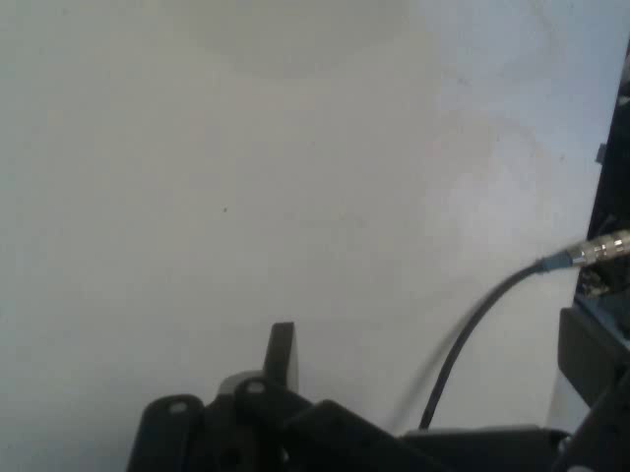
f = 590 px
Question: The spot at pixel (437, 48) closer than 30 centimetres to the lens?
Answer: No

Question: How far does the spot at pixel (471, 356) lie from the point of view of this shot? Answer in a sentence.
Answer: The depth is 36.0 centimetres.

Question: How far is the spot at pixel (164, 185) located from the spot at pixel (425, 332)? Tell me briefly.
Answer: About 18.2 centimetres apart.

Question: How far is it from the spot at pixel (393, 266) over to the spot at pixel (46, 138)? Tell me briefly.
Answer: Roughly 22.4 centimetres.

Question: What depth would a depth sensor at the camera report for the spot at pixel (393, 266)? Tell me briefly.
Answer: Roughly 36.5 centimetres.

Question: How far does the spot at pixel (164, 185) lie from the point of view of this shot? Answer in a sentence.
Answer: The depth is 36.2 centimetres.

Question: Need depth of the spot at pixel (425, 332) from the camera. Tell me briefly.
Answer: Approximately 36.2 centimetres.

